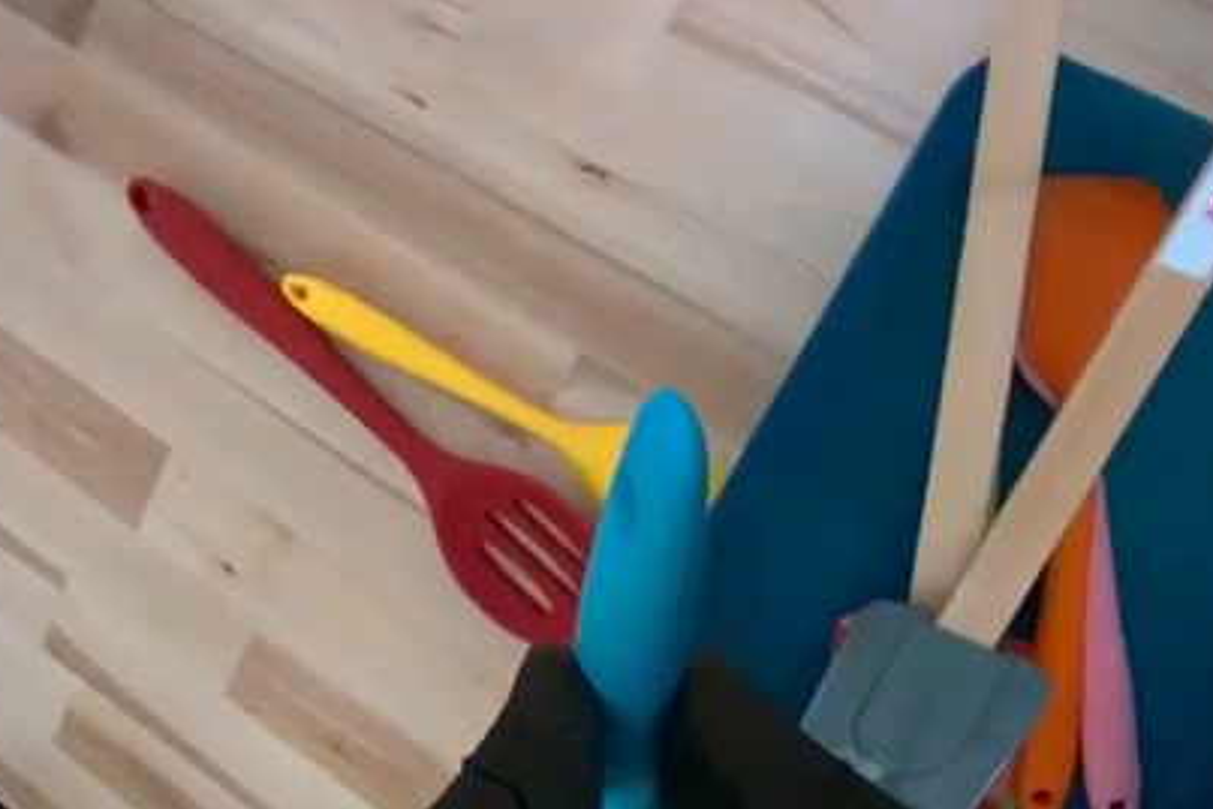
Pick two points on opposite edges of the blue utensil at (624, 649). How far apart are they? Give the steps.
Real span ≈ 1.1 cm
Opposite edges: (575, 643), (689, 658)
Span in the image = √((689 − 575)² + (658 − 643)²) = 115 px
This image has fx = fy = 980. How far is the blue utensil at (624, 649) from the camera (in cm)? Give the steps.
Depth = focal length × real span ÷ span in the image = 980 × 1.1 ÷ 115 = 9.4 cm
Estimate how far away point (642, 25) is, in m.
0.339
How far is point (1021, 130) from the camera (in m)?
0.246
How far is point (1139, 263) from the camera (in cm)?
28.6
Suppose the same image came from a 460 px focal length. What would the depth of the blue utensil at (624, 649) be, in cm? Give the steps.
Depth = focal length × real span ÷ span in the image = 460 × 1.1 ÷ 115 = 4.4 cm
